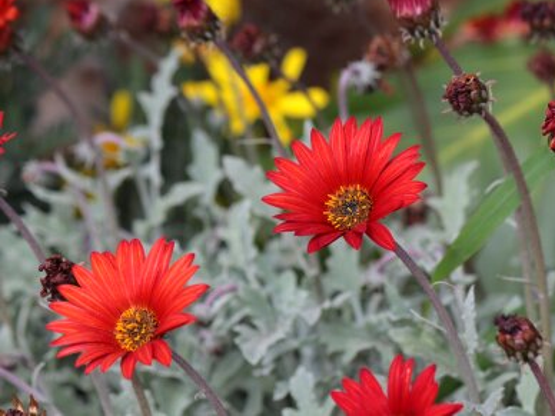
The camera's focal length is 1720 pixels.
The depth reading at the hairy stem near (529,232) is 88.4 cm.
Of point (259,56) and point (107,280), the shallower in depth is point (107,280).
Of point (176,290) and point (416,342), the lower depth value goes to point (176,290).
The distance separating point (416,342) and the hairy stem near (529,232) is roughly 12.8 cm.
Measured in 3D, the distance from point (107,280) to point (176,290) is 4.0 cm.
